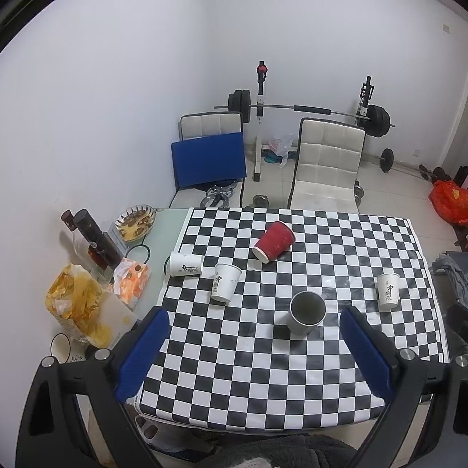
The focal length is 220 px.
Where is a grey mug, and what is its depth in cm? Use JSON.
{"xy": [306, 312], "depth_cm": 50.2}
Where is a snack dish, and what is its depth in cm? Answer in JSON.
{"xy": [135, 222], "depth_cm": 75.0}
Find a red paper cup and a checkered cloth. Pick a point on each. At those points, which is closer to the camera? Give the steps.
Red paper cup: pixel (274, 241), depth ≈ 62.5 cm
Checkered cloth: pixel (288, 378), depth ≈ 45.7 cm
Compare the depths: 45.7 < 62.5
Closer: checkered cloth
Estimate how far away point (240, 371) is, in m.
0.470
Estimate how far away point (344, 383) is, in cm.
43.7
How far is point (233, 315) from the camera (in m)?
0.560
